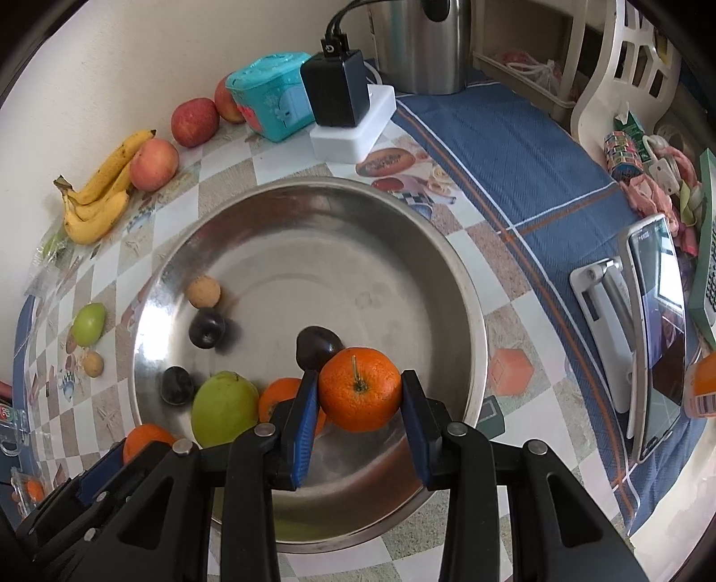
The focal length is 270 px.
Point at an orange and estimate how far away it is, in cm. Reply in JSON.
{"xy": [359, 383], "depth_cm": 10.4}
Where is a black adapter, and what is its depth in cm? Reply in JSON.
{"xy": [334, 81], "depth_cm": 15.2}
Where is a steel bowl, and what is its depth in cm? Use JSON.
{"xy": [331, 253], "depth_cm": 18.7}
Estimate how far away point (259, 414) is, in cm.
13.6
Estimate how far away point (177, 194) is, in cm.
25.0
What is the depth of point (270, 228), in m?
0.195
